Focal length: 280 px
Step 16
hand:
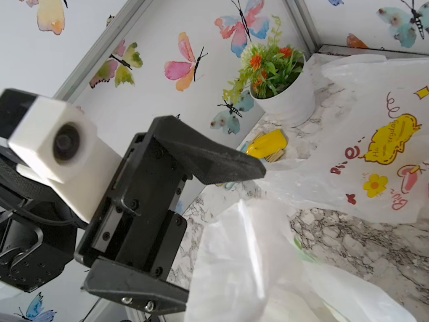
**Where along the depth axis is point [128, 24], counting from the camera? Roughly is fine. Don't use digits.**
Twenty-two inches

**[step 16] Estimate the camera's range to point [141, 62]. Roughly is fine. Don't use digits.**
Twenty-five inches

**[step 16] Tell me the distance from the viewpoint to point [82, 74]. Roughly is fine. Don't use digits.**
Twenty-one inches

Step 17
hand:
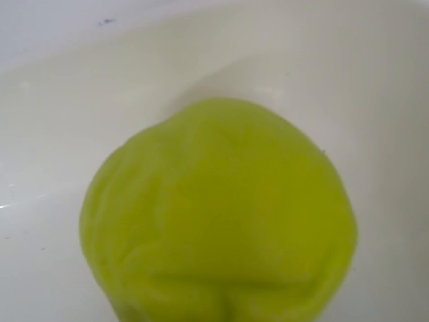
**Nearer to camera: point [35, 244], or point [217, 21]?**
Point [217, 21]

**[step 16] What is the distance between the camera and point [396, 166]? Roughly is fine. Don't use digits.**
Seventeen inches

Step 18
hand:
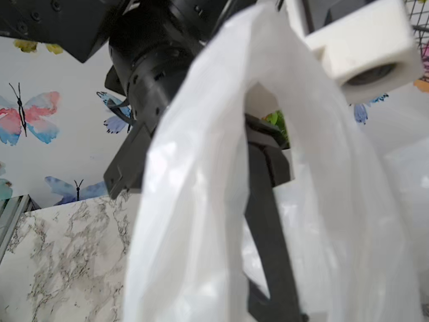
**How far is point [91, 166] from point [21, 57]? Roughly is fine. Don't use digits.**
Ten inches

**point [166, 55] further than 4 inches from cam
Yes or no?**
Yes

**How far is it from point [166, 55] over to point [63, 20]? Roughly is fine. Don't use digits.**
Two inches

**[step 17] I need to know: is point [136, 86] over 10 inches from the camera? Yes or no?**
No

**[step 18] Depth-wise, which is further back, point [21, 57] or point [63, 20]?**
Point [21, 57]

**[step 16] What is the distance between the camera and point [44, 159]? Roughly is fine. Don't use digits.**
Five inches

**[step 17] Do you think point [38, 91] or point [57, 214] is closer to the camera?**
Point [38, 91]

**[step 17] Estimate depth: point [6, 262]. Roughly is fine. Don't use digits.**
Five inches

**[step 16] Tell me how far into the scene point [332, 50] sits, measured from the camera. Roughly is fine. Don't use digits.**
Thirty inches

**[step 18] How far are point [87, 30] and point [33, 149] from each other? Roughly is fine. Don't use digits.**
Twenty-two inches

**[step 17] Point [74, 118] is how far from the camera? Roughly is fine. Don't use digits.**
Four inches

